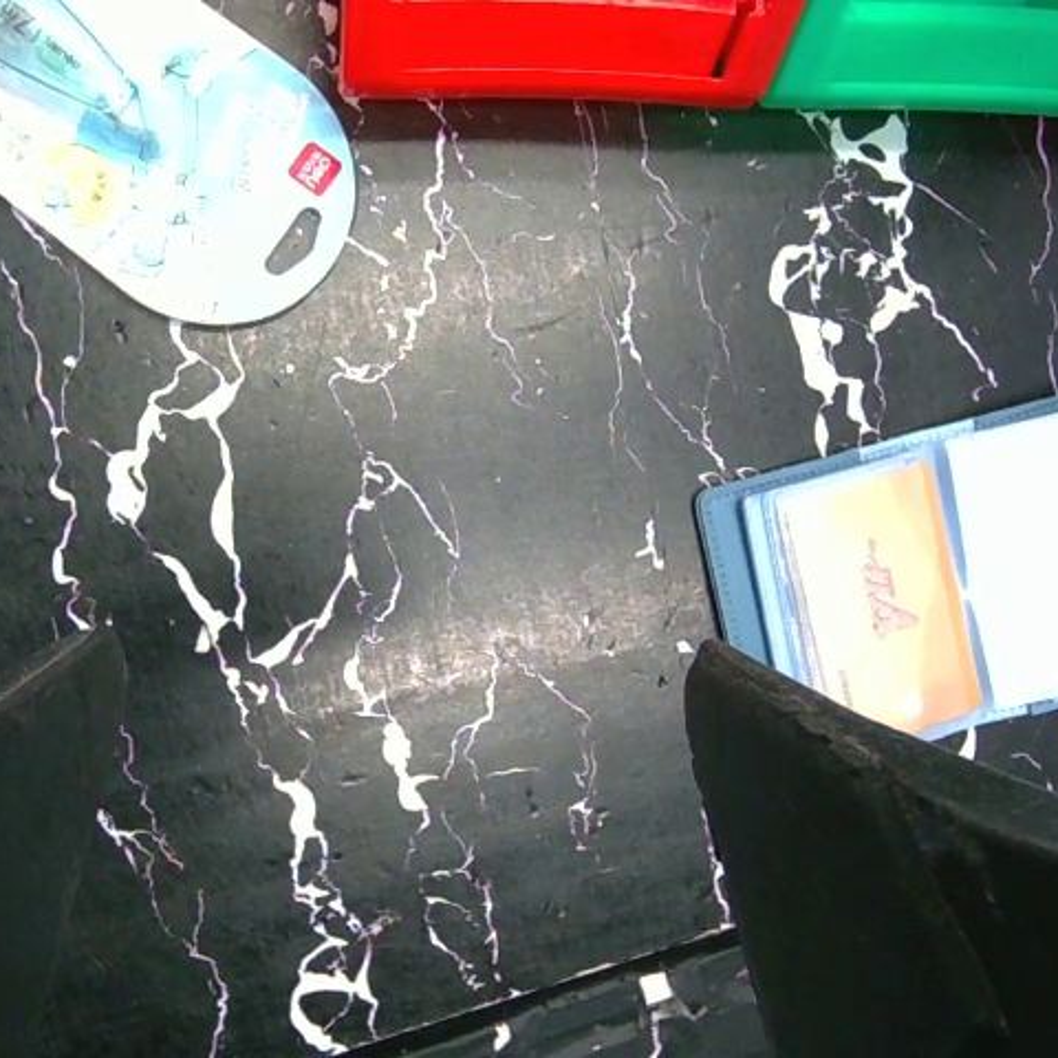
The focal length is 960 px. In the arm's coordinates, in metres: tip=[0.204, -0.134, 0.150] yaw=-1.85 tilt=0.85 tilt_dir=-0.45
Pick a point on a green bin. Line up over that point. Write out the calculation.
Green bin: pixel (1003, 56)
Spot straight below the gripper: (316, 576)
Error right in the picture ~ 0.191 m
Error up in the picture ~ 0.149 m
Picture right, in the arm's axes = (cos(yaw), sin(yaw)) = (cos(-1.85), sin(-1.85)) = (-0.276, -0.961)
Picture up, in the arm's axes = (-sin(yaw), cos(yaw)) = (0.961, -0.276)
Move = error right * picture right + error up * picture up = 0.191 * (-0.276, -0.961) + 0.149 * (0.961, -0.276) = (0.090, -0.225) m
New position = tip + move = (0.204, -0.134) + (0.090, -0.225) = (0.294, -0.359) m
Length of the move = sqrt(0.090**2 + (-0.225)**2) = 0.242 m
Lined up to begin with (within 0.02 m)? 0.242 >= 0.02, so no
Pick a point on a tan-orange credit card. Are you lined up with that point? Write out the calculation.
Tan-orange credit card: pixel (860, 523)
Spot straight below the gripper: (316, 576)
Error right in the picture ~ 0.173 m
Error up in the picture ~ 0.015 m
Picture right, in the arm's axes = (cos(yaw), sin(yaw)) = (cos(-1.85), sin(-1.85)) = (-0.276, -0.961)
Picture up, in the arm's axes = (-sin(yaw), cos(yaw)) = (0.961, -0.276)
Move = error right * picture right + error up * picture up = 0.173 * (-0.276, -0.961) + 0.015 * (0.961, -0.276) = (-0.033, -0.170) m
New position = tip + move = (0.204, -0.134) + (-0.033, -0.170) = (0.171, -0.304) m
Length of the move = sqrt((-0.033)**2 + (-0.170)**2) = 0.173 m
Lined up (within 0.02 m)? 0.173 >= 0.02, so no
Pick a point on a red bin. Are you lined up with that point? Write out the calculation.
Red bin: pixel (543, 49)
Spot straight below the gripper: (316, 576)
Error right in the picture ~ 0.056 m
Error up in the picture ~ 0.141 m
Picture right, in the arm's axes = (cos(yaw), sin(yaw)) = (cos(-1.85), sin(-1.85)) = (-0.276, -0.961)
Picture up, in the arm's axes = (-sin(yaw), cos(yaw)) = (0.961, -0.276)
Move = error right * picture right + error up * picture up = 0.056 * (-0.276, -0.961) + 0.141 * (0.961, -0.276) = (0.120, -0.093) m
New position = tip + move = (0.204, -0.134) + (0.120, -0.093) = (0.324, -0.227) m
Length of the move = sqrt(0.120**2 + (-0.093)**2) = 0.152 m
Lined up (within 0.02 m)? 0.152 >= 0.02, so no
